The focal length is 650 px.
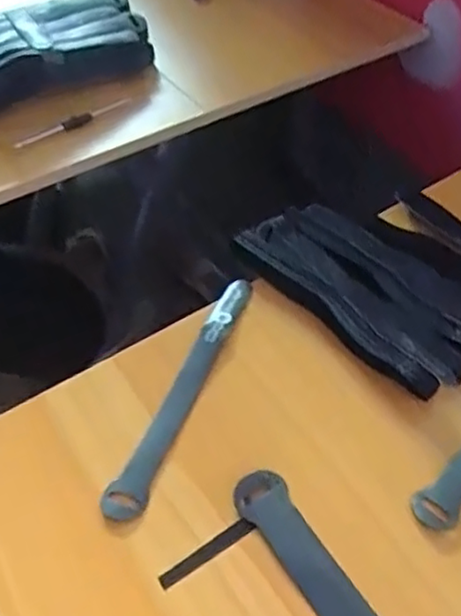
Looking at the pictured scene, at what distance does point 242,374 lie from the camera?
456 millimetres

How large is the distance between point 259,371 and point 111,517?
0.133 meters

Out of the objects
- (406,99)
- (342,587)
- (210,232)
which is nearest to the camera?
(342,587)

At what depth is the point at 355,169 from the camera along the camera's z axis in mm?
876

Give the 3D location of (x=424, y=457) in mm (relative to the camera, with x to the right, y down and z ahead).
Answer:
(124, 96, 409)

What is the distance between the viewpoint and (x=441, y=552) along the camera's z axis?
1.208 ft

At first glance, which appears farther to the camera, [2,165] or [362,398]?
[2,165]

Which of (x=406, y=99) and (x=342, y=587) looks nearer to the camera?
(x=342, y=587)

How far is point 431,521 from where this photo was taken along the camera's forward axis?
380 mm

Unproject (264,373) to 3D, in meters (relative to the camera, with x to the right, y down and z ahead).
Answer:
(0.025, 0.046, 0.454)

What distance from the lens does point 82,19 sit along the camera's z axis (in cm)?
73.4

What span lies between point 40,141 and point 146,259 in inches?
13.36

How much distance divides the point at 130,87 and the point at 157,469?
437 mm

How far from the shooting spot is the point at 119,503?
0.403m

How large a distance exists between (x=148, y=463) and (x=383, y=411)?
15.7 centimetres

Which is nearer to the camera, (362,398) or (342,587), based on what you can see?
(342,587)

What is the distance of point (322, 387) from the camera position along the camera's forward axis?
0.444 m

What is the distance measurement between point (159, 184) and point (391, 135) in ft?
1.043

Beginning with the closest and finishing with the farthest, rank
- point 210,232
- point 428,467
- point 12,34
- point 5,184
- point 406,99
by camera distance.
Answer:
point 428,467
point 5,184
point 12,34
point 406,99
point 210,232

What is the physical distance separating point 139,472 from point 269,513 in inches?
3.36

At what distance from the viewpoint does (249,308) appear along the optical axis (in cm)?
49.7

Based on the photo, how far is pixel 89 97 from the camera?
68.1 cm

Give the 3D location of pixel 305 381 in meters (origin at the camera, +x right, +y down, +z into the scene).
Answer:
(0.052, 0.051, 0.447)
